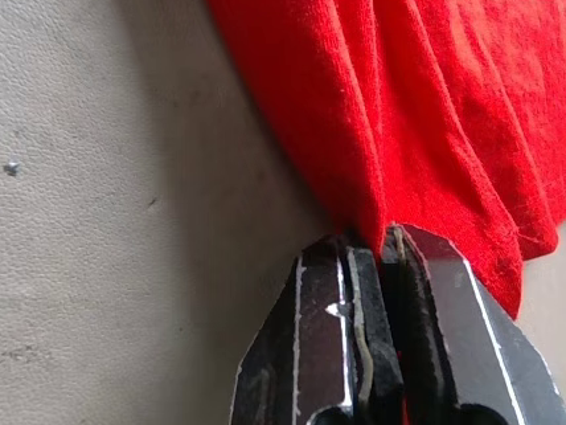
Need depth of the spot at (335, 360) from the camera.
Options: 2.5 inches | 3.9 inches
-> 2.5 inches
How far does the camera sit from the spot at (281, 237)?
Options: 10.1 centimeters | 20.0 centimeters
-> 10.1 centimeters
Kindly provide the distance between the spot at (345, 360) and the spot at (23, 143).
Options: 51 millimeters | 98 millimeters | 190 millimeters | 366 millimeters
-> 51 millimeters
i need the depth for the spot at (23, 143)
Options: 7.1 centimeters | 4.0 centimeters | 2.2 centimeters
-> 7.1 centimeters
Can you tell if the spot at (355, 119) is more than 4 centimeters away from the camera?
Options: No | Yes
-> Yes
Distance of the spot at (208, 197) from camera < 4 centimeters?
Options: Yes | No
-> No
